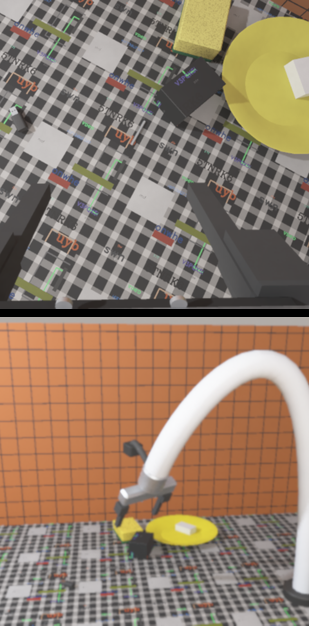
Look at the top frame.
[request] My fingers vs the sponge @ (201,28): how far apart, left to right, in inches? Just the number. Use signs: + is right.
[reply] 4.6
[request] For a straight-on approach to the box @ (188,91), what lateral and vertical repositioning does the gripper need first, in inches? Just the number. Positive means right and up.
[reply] [3.5, 1.5]
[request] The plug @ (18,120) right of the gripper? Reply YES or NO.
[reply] NO.
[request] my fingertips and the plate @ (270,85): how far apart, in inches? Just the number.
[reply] 12.7
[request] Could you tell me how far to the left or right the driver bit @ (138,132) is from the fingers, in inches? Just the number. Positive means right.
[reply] 1.1
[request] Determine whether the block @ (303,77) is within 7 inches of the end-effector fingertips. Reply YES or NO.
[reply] NO.
